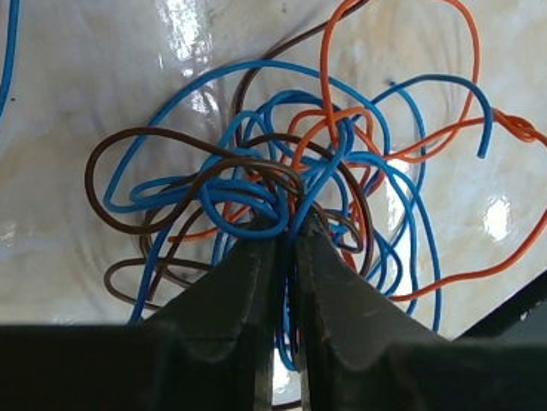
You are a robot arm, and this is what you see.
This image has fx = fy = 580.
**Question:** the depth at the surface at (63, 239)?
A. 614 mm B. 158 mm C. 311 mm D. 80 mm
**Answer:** B

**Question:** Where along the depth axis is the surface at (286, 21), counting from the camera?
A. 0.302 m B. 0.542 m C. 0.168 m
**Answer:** C

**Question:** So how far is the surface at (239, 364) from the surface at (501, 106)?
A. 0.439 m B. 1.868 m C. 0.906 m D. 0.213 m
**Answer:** D

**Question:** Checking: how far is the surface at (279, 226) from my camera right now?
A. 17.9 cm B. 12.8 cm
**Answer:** B

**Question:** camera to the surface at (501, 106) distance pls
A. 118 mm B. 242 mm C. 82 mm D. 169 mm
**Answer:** B

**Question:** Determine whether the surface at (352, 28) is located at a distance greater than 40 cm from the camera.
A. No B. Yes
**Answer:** A

